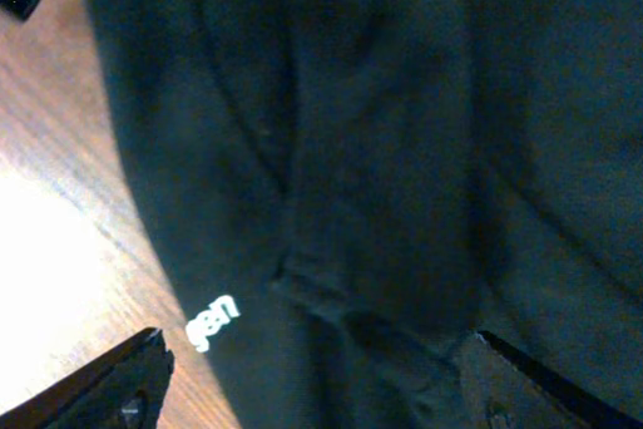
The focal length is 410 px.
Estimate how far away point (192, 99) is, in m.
0.163
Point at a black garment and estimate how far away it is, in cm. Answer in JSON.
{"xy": [420, 148], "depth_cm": 15.5}
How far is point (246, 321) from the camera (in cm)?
15.0
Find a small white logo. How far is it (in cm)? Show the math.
Location: (213, 317)
Endpoints: (192, 342), (234, 300)
Size in pixels = √((234 - 192)² + (342 - 300)²) = 59 px
Real size ≈ 2.3 cm
Depth = focal length · real size / size in pixels = 410 · 2.3 / 59 = 16.0 cm
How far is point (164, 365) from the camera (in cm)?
9.6
